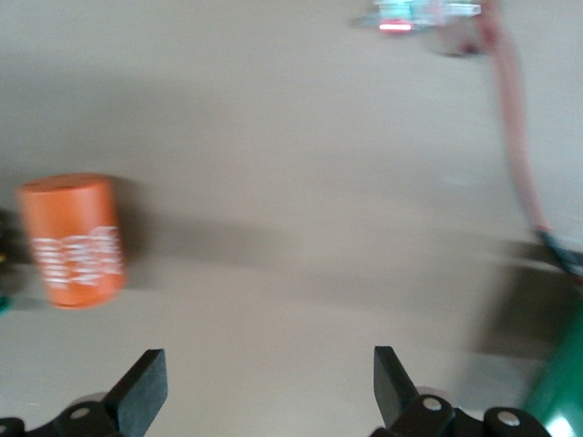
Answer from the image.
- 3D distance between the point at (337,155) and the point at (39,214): 191 mm
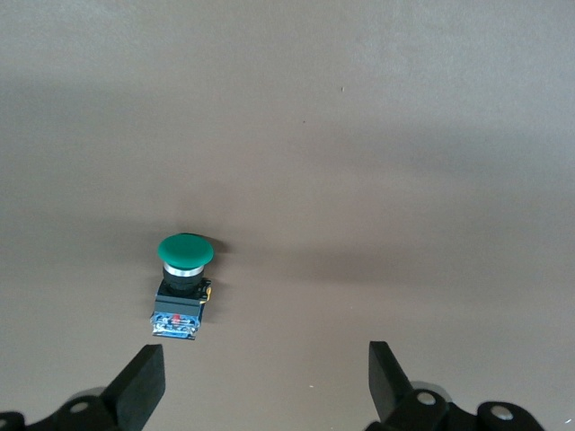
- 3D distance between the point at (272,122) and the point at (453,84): 128 mm
